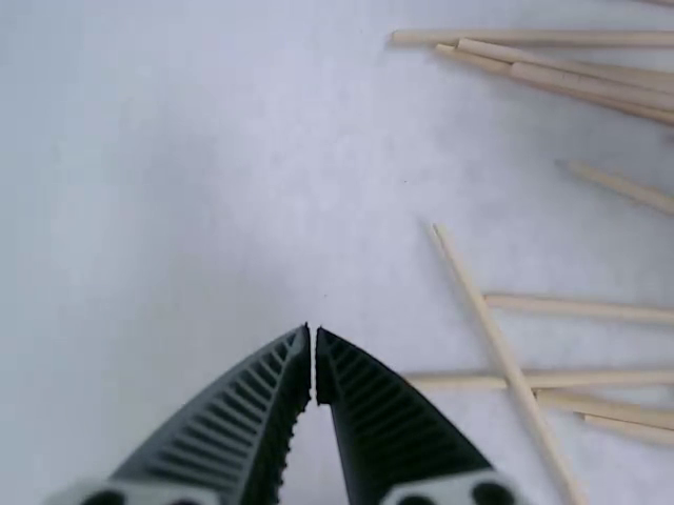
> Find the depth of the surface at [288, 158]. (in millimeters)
216 mm
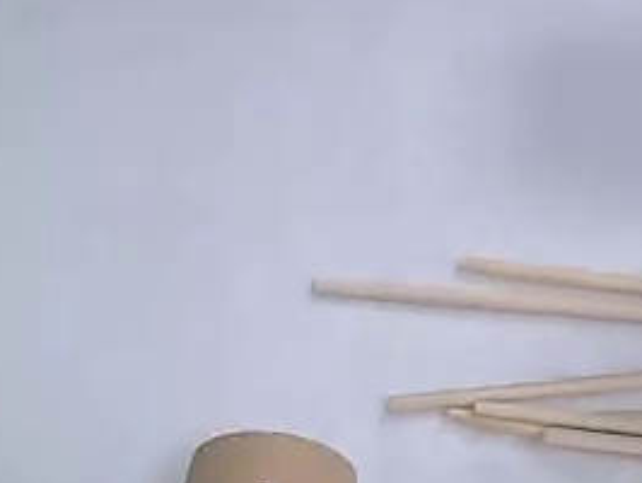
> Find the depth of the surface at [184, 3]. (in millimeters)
504 mm
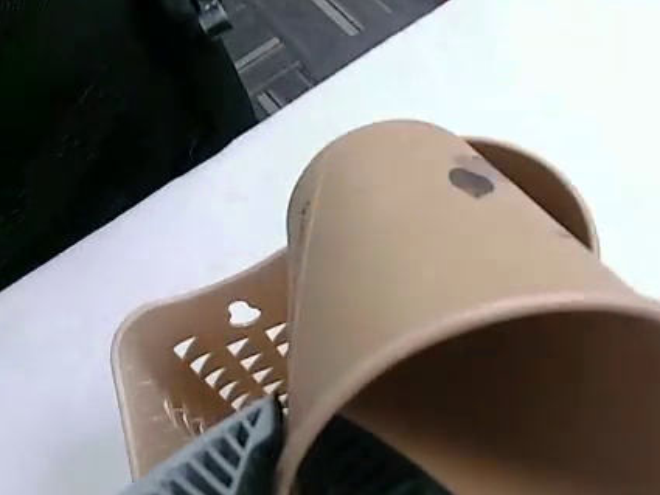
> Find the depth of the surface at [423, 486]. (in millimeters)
102 mm
